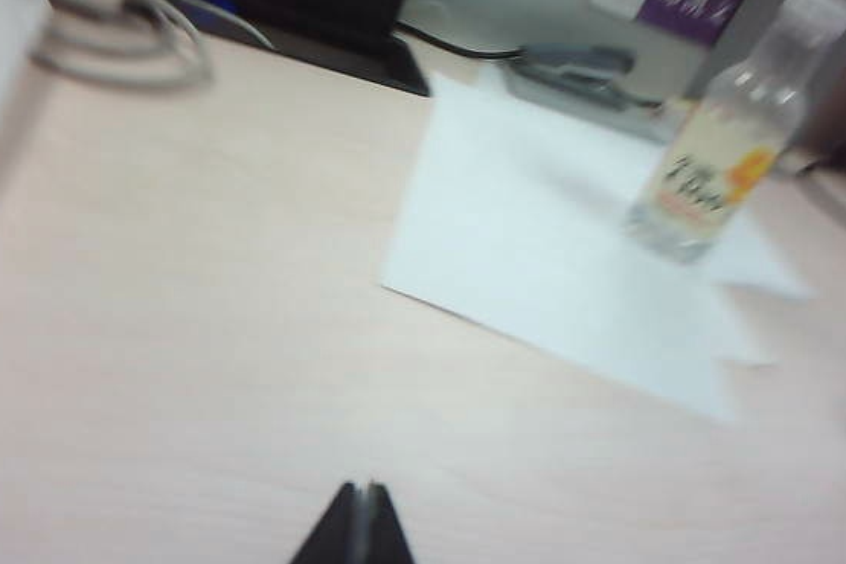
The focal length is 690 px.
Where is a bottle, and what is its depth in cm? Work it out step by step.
Pixel: (727, 145)
Edges: (706, 95), (784, 146)
Span in the image = √((784 − 706)² + (146 − 95)²) = 93 px
True span ≈ 6.0 cm
Depth = focal length × true span / span in the image = 690 × 6.0 / 93 = 44.5 cm
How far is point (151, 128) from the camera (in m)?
0.391
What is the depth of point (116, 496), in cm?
22.4
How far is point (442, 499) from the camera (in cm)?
27.0
